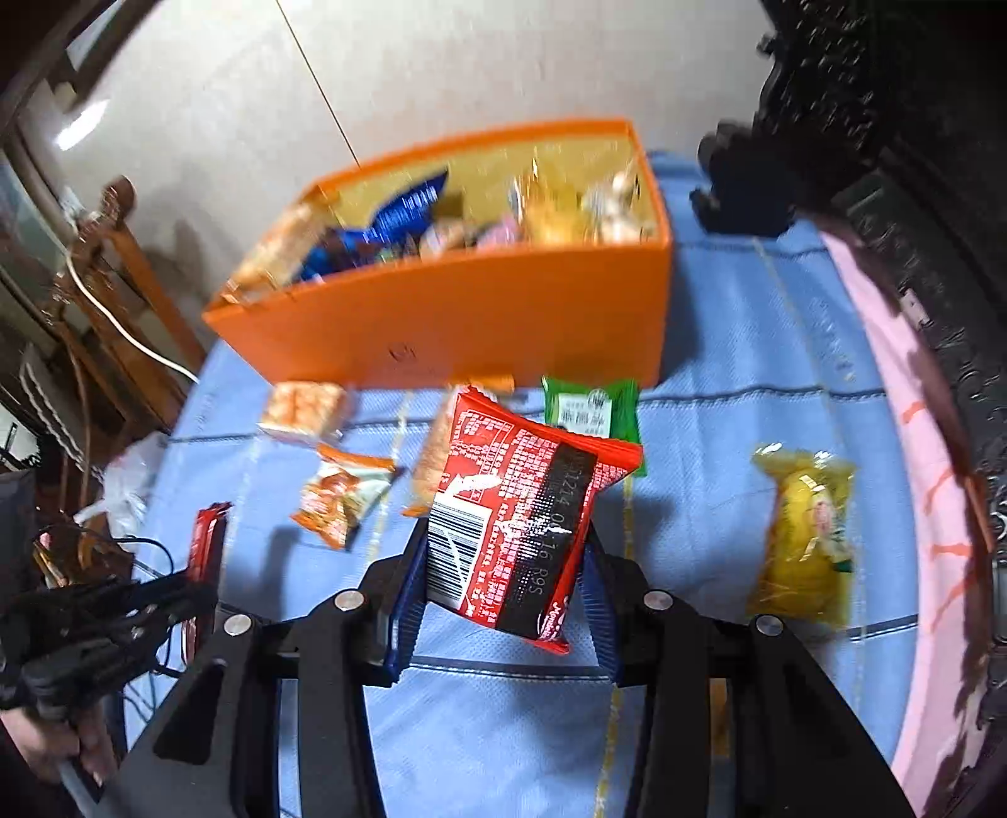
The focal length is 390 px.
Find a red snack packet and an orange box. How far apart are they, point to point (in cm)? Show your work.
Red snack packet: at (517, 510), depth ≈ 10.7 cm
Orange box: at (466, 328), depth ≈ 21.9 cm
Offset in the image plane ≈ 8.5 cm
Depth offset = 21.9 - 10.7 = 11.2 cm
Straight-line distance = √(offset in the image plane² + depth offset²) = √(8.5² + 11.2²) = 14.1 cm
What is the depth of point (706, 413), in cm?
22.9
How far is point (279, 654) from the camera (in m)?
0.058
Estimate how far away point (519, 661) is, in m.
0.186
